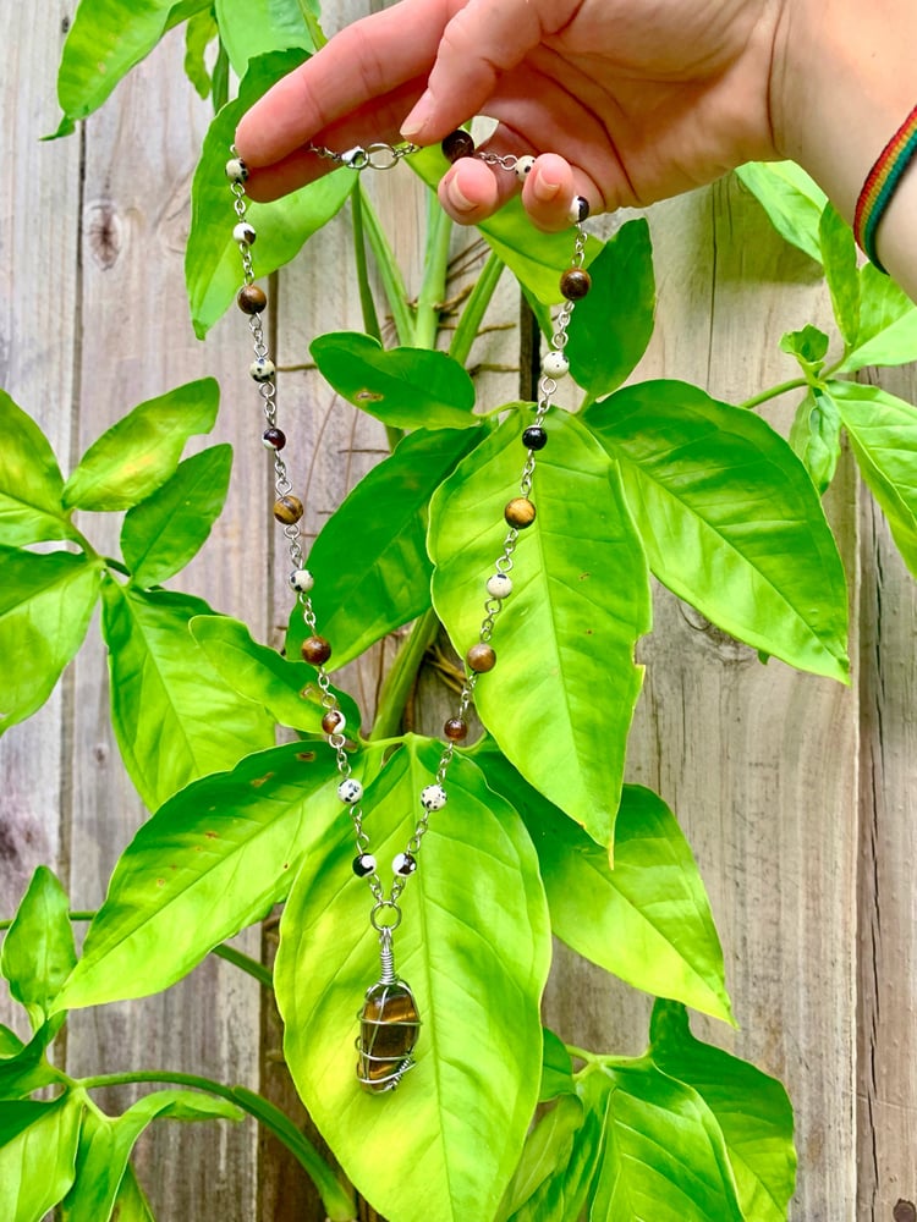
How wide should I open the fingers to get around the wire wrapped pendant @ (x=386, y=1027)?
approximately 1.6 cm
How wide should I open the fingers to get around the large green leaf @ (x=550, y=612)?
approximately 5.7 cm
Give me a length estimate for the large green leaf @ (x=550, y=612).
approximately 12.4 cm
